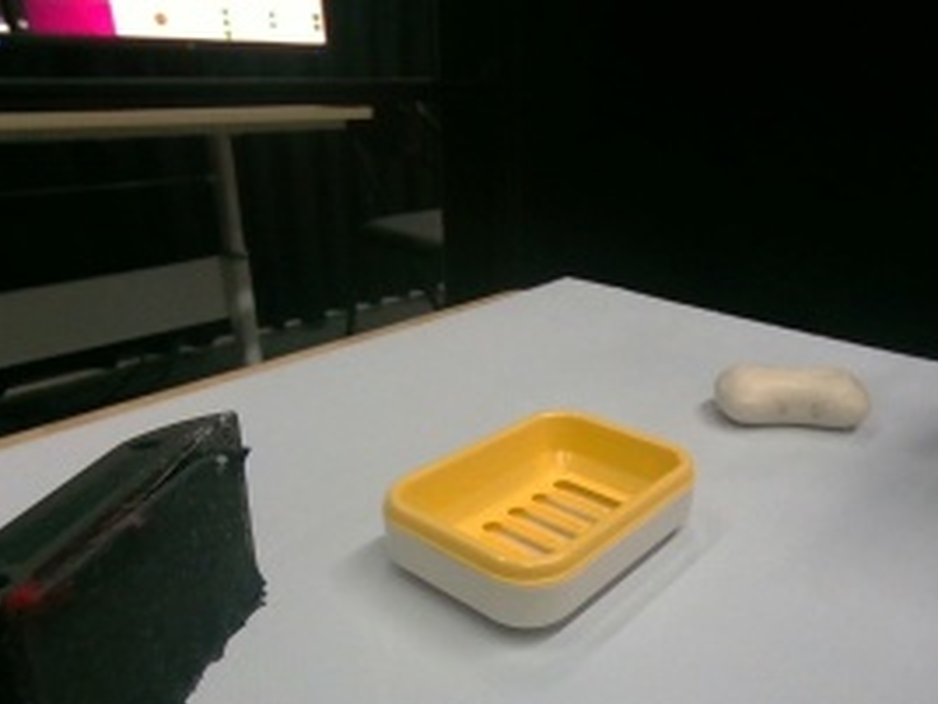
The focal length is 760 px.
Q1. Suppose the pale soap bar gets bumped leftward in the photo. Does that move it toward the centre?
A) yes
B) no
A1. A)

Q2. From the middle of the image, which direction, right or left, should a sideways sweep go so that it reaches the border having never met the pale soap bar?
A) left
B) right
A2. A)

